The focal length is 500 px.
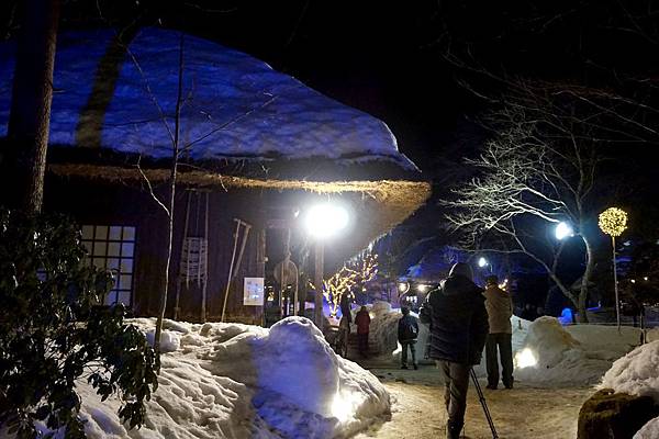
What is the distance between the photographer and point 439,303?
230 inches

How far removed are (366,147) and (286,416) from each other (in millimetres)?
5671

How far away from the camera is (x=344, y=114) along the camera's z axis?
11102mm

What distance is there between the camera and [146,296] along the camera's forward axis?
416 inches

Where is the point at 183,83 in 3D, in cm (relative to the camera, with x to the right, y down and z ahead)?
(-342, -319, 1172)

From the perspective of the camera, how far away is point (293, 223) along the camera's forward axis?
38.1 ft

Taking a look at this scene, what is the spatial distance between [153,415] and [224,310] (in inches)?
246

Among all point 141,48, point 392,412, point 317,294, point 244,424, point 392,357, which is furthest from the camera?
point 392,357

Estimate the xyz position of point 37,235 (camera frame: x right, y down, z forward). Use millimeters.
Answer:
(-1828, 100, 3127)

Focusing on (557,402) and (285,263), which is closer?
(557,402)

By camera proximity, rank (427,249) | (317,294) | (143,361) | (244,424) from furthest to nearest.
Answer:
(427,249), (317,294), (244,424), (143,361)

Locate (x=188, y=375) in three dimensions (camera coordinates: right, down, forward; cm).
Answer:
(-165, 183, 584)

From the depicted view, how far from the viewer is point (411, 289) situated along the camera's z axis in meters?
42.0

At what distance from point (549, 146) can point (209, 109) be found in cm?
1563

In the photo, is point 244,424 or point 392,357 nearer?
point 244,424

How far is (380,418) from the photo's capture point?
7.11m

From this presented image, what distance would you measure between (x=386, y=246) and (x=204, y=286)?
32.4 m

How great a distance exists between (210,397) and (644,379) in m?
4.56

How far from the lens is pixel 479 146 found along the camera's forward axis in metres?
25.7

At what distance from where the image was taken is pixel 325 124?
10648mm

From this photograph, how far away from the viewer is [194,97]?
11.2 meters

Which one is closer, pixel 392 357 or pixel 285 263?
pixel 285 263

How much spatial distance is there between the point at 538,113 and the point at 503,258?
2163cm
